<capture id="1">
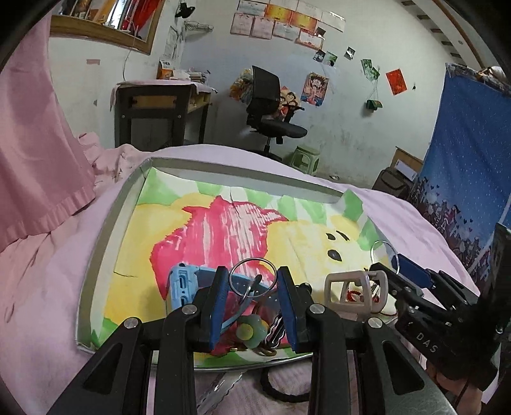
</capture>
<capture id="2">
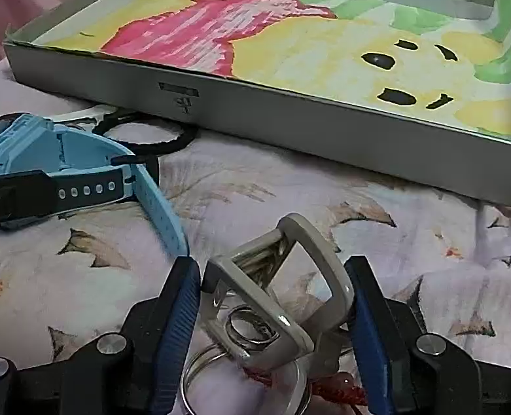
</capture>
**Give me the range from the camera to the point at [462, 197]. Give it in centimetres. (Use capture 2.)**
From where the picture was taken, the point at [462, 197] is about 17.2 cm away.

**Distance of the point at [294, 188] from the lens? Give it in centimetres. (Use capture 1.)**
From where the picture was taken, the point at [294, 188] is about 32.8 cm away.

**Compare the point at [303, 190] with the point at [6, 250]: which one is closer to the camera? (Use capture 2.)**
Of the point at [6, 250] and the point at [303, 190], the one nearer the lens is the point at [6, 250].

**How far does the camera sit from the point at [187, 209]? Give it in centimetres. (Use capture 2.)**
The distance between the lens and the point at [187, 209] is 16.9 cm.

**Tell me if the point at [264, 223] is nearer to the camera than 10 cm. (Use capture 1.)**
no

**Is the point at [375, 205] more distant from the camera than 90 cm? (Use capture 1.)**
no

